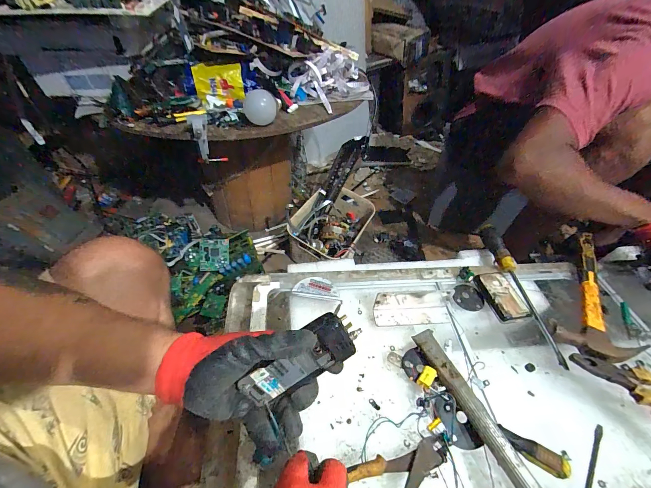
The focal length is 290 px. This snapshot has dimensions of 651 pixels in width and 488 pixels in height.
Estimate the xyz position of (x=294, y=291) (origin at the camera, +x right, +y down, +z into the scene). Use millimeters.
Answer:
(-55, 85, 532)

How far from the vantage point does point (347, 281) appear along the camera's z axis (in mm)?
559

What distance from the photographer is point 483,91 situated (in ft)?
2.760

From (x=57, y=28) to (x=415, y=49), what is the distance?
145.1cm

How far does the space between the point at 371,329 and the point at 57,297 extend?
40.7 cm

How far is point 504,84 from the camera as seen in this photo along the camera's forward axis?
80.1 centimetres

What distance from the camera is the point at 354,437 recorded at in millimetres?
381

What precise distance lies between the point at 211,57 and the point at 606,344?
2.880 feet

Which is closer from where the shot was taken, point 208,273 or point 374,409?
point 374,409

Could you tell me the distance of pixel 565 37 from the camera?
690 mm

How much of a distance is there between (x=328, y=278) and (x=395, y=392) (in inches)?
8.67

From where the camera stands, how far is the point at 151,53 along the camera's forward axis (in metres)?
0.612

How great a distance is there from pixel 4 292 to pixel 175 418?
35.5 centimetres

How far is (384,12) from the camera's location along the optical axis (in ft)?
4.705

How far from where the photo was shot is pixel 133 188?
114.3 centimetres

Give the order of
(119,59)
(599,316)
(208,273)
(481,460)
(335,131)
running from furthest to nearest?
(335,131) > (208,273) > (119,59) > (599,316) > (481,460)

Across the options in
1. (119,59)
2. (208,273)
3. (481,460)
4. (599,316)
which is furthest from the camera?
(208,273)

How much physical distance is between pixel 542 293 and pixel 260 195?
2.575 ft

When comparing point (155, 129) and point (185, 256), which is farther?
point (185, 256)

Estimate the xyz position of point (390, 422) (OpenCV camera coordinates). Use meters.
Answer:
(0.087, 0.239, 0.394)

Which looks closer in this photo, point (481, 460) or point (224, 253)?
point (481, 460)

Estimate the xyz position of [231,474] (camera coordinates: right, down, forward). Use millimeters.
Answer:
(-113, 276, 352)

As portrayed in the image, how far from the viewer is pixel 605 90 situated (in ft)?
1.751
